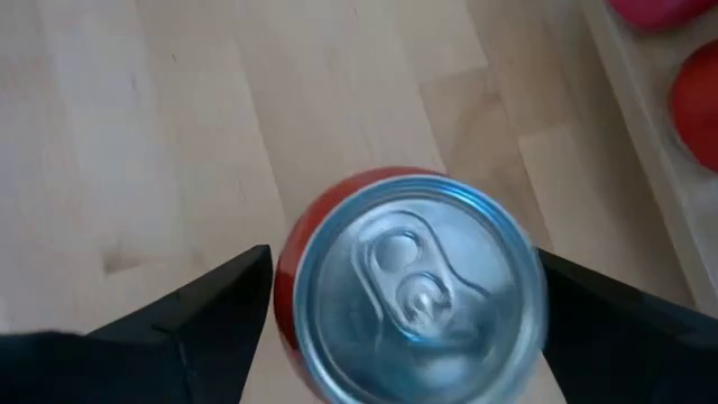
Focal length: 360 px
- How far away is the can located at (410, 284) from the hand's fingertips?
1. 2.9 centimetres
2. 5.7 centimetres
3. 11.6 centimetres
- 1.
